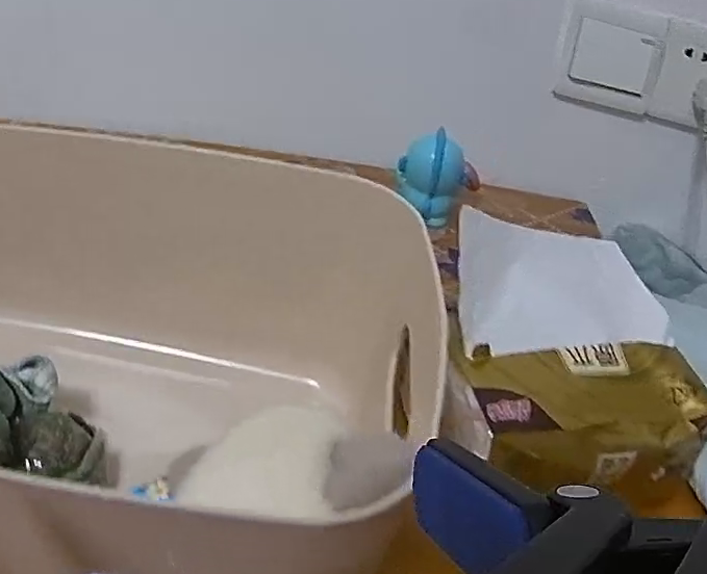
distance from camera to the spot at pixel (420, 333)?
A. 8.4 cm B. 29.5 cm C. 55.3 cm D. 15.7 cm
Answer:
B
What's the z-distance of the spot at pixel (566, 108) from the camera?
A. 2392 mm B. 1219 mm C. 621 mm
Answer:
C
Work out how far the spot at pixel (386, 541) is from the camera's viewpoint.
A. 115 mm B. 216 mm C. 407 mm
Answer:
B
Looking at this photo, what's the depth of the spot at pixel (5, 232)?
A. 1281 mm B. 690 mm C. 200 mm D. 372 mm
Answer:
D
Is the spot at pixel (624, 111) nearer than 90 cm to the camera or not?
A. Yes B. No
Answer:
A
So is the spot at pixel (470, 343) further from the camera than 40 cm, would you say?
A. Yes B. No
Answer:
B
